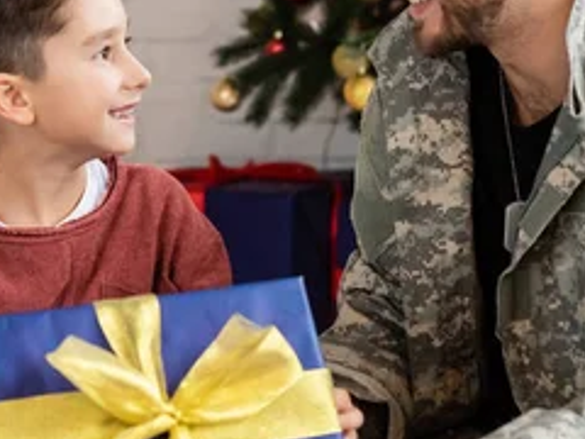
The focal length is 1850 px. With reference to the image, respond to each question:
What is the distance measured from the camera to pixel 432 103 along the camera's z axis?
1.99 metres

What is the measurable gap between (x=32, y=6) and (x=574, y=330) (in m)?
0.65

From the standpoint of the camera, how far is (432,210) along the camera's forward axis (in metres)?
1.95

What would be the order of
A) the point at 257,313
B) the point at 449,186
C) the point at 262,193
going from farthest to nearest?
the point at 262,193, the point at 449,186, the point at 257,313

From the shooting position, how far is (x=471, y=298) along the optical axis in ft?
6.43

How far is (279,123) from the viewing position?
4100mm

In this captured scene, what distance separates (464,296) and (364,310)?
0.13 meters

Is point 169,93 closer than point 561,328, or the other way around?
point 561,328

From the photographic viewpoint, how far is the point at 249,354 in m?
1.61

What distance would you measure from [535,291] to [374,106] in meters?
0.31

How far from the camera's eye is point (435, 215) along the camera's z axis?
1.95 metres

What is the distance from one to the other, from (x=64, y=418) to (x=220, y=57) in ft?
6.92

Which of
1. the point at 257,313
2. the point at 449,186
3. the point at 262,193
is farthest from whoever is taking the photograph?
the point at 262,193

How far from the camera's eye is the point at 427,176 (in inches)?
77.2

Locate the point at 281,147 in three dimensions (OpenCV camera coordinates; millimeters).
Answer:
(-25, -162, 4163)

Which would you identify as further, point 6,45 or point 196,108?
point 196,108

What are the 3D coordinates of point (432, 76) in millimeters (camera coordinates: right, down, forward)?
(151, -154, 2005)

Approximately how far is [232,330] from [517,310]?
39 centimetres

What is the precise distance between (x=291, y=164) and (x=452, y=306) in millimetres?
1837

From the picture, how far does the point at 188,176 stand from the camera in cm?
373

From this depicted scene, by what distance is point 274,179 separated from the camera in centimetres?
373

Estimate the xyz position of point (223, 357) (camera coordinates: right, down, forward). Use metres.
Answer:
(-0.06, 0.12, 1.61)

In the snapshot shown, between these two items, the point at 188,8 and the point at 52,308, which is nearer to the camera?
the point at 52,308
